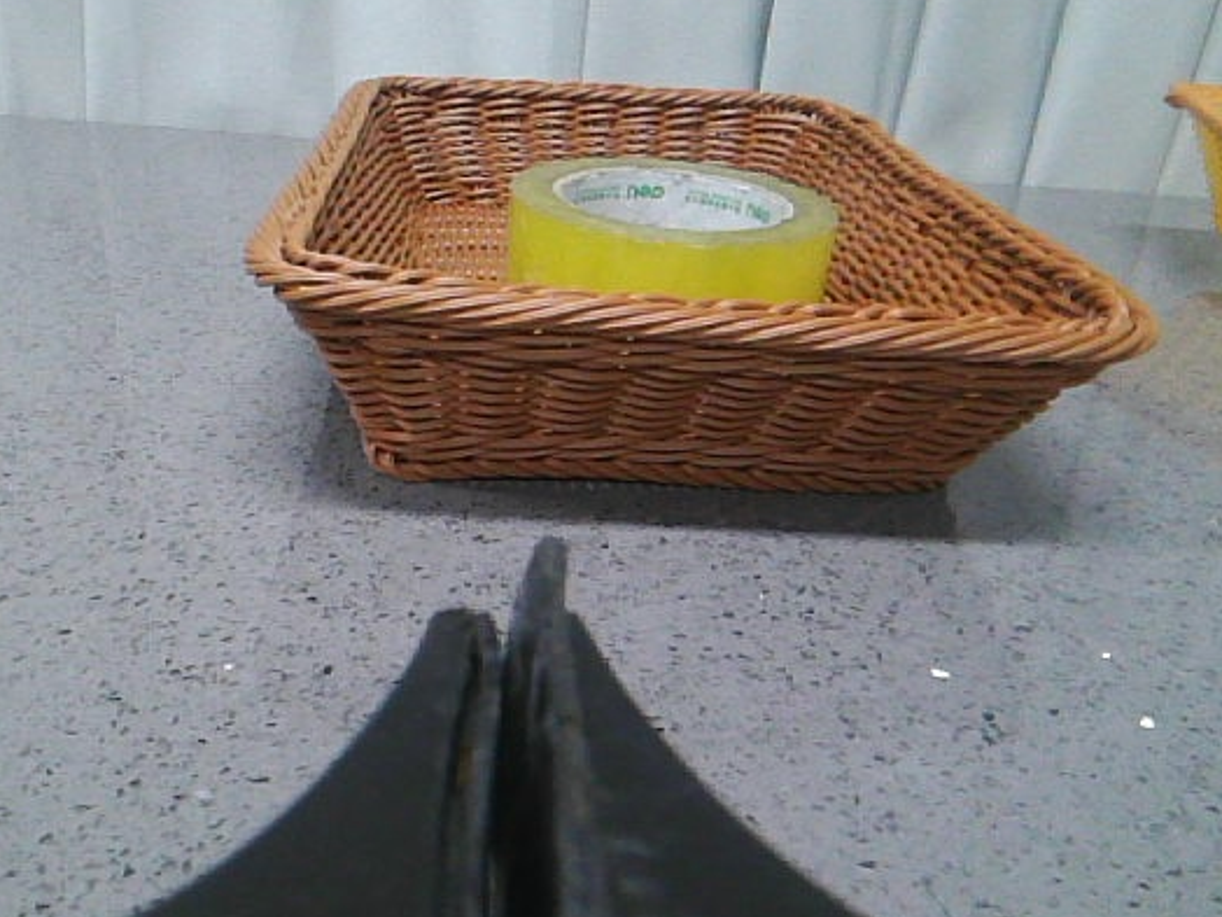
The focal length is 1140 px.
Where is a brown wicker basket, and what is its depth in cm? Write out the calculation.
Pixel: (469, 372)
Endpoints: (252, 273), (1133, 298)
Span in pixels = sqrt((1133 - 252)^2 + (298 - 273)^2) = 881 px
Physical span: about 23.2 cm
Depth = focal length * physical span / span in pixels = 1140 * 23.2 / 881 = 30.0 cm
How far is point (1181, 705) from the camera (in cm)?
25.7
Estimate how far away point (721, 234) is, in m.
0.35
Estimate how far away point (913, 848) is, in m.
0.21
